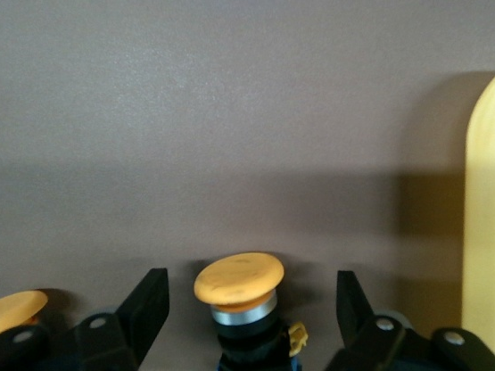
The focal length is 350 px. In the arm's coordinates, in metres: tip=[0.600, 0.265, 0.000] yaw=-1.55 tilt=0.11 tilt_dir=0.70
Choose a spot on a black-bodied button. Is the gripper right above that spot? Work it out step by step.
Black-bodied button: pixel (243, 300)
Where the gripper would land: (255, 283)
Offset right in the picture: about -0.002 m
Offset up in the picture: about 0.002 m
Picture right, in the arm's axes = (cos(yaw), sin(yaw)) = (cos(-1.55), sin(-1.55)) = (0.021, -1.000)
Picture up, in the arm's axes = (-sin(yaw), cos(yaw)) = (1.000, 0.021)
Move = offset right * picture right + offset up * picture up = -0.002 * (0.021, -1.000) + 0.002 * (1.000, 0.021) = (0.002, 0.002) m
Goal = tip + move = (0.600, 0.265) + (0.002, 0.002) = (0.602, 0.267) m
Length of the move = sqrt(0.002^2 + 0.002^2) = 0.003 m
Lined up (within 0.02 m)? 0.003 < 0.02, so yes
